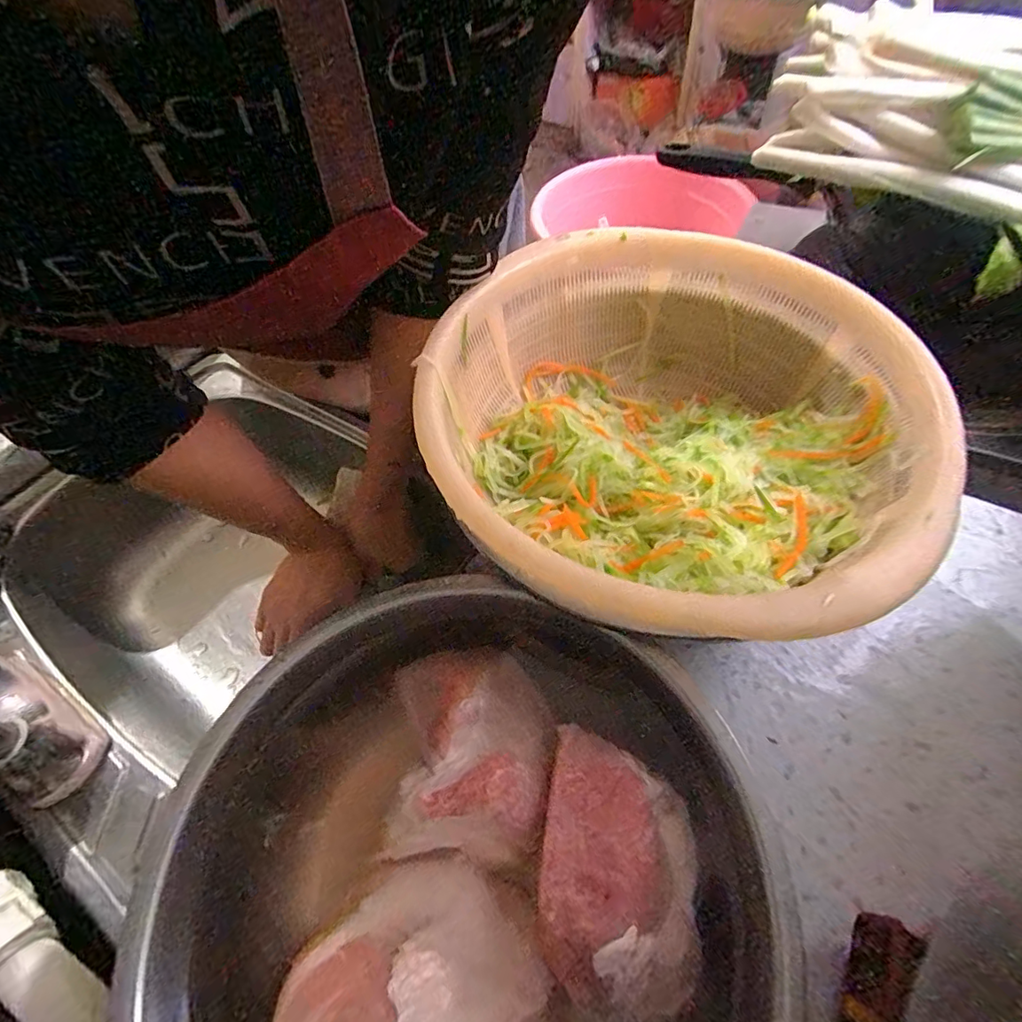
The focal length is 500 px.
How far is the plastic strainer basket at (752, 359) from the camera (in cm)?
35.1
